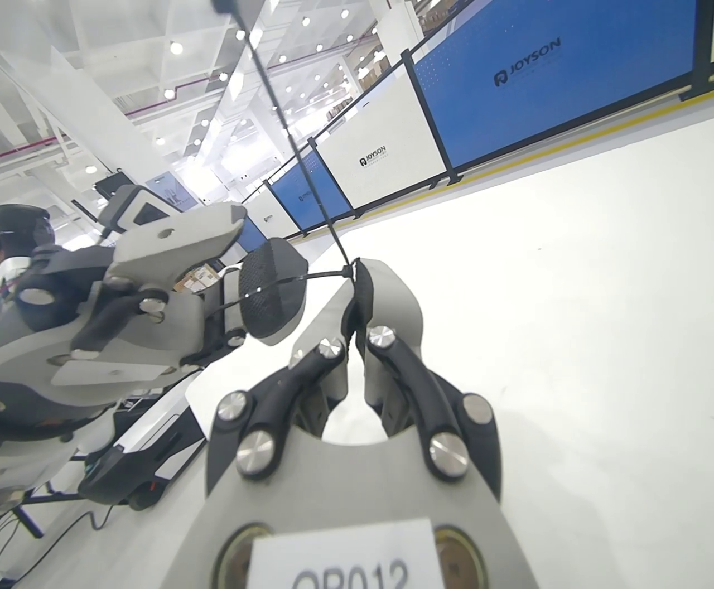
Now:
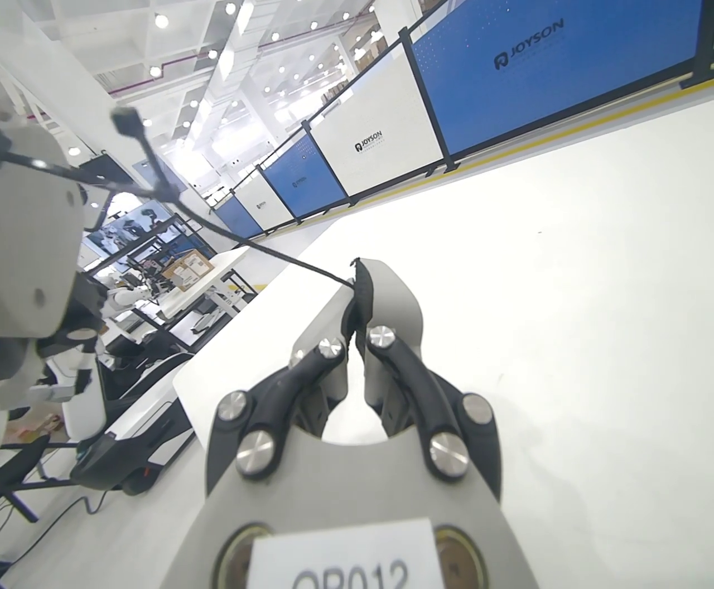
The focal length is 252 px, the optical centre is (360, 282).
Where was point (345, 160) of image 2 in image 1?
[349, 175]
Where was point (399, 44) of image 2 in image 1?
[401, 65]
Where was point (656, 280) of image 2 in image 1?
[653, 292]
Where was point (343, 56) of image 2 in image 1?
[347, 75]
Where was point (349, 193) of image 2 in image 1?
[354, 205]
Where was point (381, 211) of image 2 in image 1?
[386, 225]
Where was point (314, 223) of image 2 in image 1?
[319, 236]
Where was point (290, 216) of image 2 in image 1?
[296, 229]
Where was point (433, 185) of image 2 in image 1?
[436, 197]
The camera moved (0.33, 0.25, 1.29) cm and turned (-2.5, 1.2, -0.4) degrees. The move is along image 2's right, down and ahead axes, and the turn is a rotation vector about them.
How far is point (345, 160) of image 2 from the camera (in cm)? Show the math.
Same point in image 1: (349, 175)
Lens distortion: small
Without the rotation = (349, 175) rotated by (2.5, -1.2, 0.4) degrees = (344, 162)
Parallax in y = 162 - 160 = 2 px, too small to triangulate
Depth ≈ 293.8 cm
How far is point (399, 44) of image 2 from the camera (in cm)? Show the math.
Same point in image 1: (401, 65)
Lens distortion: small
Without the rotation = (401, 65) rotated by (2.5, -1.2, 0.4) degrees = (399, 46)
Parallax in y = 46 - 44 = 2 px, too small to triangulate
Depth ≈ 194.0 cm
